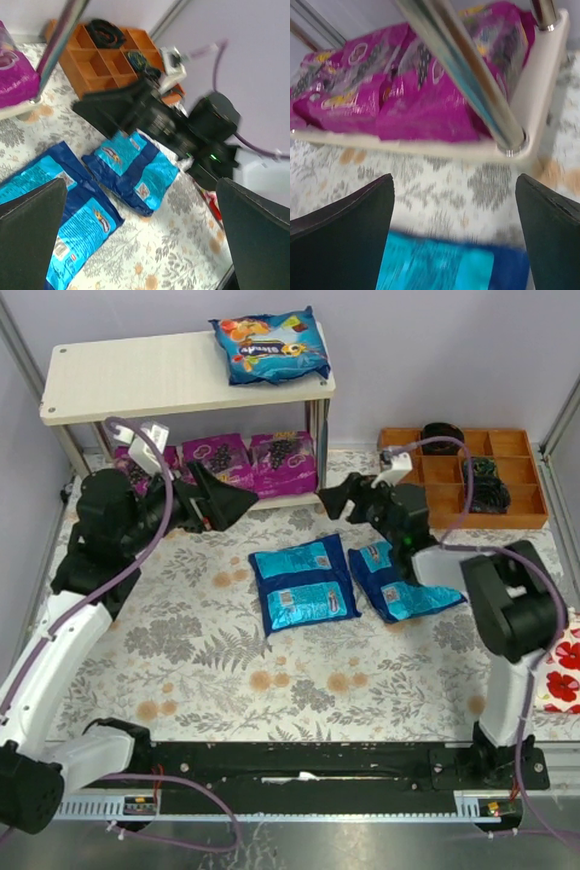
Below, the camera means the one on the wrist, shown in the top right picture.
Checking: how far is the metal leg at [469, 79] from my camera right now?
A: 17cm
B: 37cm
A: 17cm
Is the robot's tool lined up with the metal leg at [469, 79], allowing 1cm of error?
A: Yes
B: No
B: No
